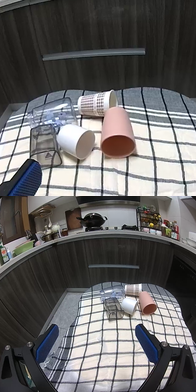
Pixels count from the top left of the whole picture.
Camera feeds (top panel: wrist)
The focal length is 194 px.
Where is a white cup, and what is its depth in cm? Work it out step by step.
Location: (75, 140)
Edge pixels: (70, 154), (82, 127)
Span in pixels = sqrt((82 - 70)**2 + (154 - 127)**2) = 30 px
Actual span ~ 6.5 cm
Distance from the camera = focal length * actual span / span in pixels = 194 * 6.5 / 30 = 42.0 cm
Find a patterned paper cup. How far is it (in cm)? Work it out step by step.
Location: (97, 102)
Edge pixels: (95, 93), (99, 117)
Span in pixels = sqrt((99 - 95)**2 + (117 - 93)**2) = 24 px
Actual span ~ 6.4 cm
Distance from the camera = focal length * actual span / span in pixels = 194 * 6.4 / 24 = 51.7 cm
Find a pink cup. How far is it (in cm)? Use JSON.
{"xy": [117, 132], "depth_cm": 38.8}
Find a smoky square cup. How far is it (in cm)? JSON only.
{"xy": [45, 146], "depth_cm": 45.0}
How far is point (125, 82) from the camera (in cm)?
115.3
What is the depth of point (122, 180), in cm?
37.7
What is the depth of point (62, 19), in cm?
91.6
